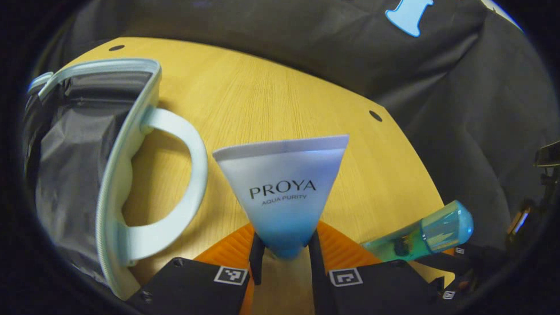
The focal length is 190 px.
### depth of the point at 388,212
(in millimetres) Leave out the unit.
235

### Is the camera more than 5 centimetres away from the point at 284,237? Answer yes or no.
yes

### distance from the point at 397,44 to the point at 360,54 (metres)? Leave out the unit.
0.151

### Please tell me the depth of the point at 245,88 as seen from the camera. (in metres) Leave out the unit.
0.329

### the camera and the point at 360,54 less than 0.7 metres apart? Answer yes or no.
yes

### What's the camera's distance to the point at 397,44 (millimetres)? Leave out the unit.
397

